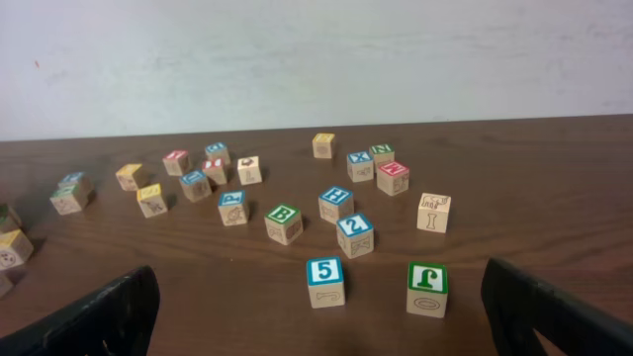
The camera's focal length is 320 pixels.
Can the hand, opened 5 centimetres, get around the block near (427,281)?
Yes.
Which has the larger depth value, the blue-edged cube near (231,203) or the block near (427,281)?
The blue-edged cube.
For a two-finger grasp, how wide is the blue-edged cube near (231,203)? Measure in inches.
Approx. 1.3 inches.
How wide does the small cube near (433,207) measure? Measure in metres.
Approx. 0.028 metres.
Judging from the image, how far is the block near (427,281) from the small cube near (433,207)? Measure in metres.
Approx. 0.099 metres.
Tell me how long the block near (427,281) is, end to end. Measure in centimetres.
Approx. 4.2 centimetres.
